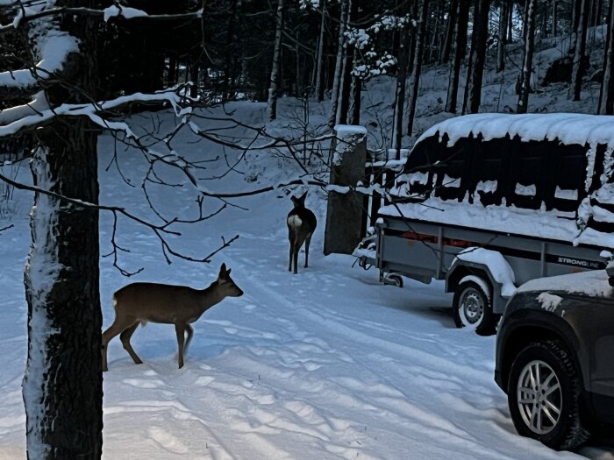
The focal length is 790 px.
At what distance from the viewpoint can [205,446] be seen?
18.6 ft

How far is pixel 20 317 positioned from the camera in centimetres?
1080

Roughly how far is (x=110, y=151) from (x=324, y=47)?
17486 millimetres

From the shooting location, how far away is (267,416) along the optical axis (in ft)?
21.5

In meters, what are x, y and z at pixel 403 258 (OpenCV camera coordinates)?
(1.49, 0.45, 12.16)

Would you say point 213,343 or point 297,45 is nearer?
point 297,45

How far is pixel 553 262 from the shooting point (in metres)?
9.48

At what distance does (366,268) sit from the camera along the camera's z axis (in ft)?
50.2

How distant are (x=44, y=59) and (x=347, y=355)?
5597 mm

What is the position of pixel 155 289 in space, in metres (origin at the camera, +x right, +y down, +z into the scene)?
(-1.61, 0.63, 8.38)

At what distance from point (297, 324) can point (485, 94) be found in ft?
103

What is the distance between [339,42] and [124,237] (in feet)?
46.4

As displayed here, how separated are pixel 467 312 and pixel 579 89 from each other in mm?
27542

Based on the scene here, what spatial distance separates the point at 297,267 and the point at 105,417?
378 inches

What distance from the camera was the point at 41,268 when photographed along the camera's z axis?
4.45 metres

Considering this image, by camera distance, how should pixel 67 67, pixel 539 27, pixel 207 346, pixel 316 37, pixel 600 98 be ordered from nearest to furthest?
pixel 67 67
pixel 207 346
pixel 600 98
pixel 316 37
pixel 539 27

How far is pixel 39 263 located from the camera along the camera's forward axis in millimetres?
4469

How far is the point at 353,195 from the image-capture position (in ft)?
53.2

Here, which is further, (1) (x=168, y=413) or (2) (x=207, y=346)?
(2) (x=207, y=346)

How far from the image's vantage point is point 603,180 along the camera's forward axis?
29.8 feet

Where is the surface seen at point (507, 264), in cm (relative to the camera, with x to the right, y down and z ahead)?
(257, 44, 1014)

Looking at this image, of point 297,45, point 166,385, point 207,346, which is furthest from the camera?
point 207,346

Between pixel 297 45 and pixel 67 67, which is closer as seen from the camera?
pixel 67 67
